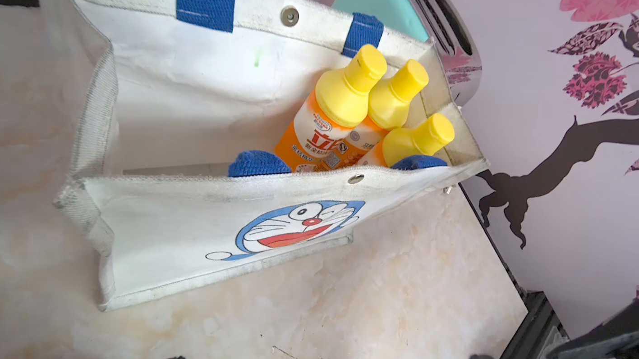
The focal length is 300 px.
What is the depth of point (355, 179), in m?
0.209
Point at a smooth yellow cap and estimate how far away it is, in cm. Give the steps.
Position in the image: (368, 66)
Opposite edges: (353, 58), (378, 80)
Size in pixels = sqrt((378 - 353)**2 + (80 - 58)**2) = 33 px
Physical size ~ 2.6 cm
Distance from the camera = focal length * physical size / size in pixels = 300 * 2.6 / 33 = 23.6 cm
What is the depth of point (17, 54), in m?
0.331
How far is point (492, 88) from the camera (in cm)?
67.0
